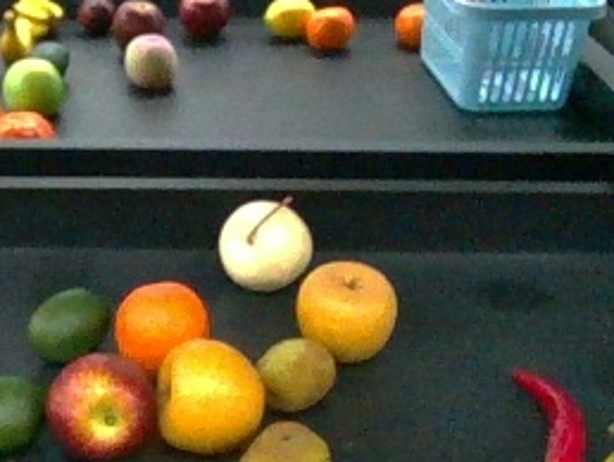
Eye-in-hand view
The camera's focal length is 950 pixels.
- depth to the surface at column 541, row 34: 1.41 m
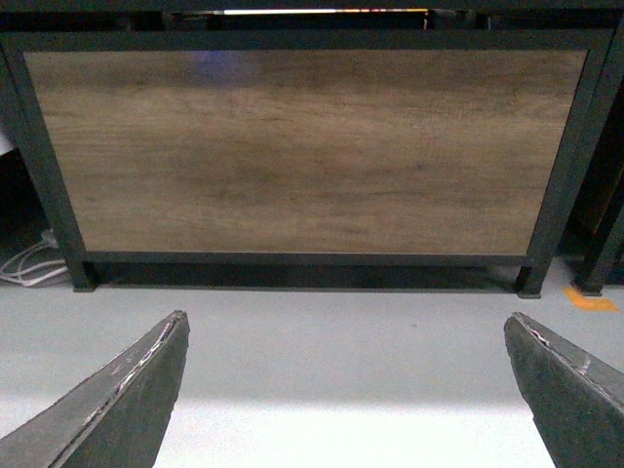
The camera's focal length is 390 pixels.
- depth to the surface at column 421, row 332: 0.80 m
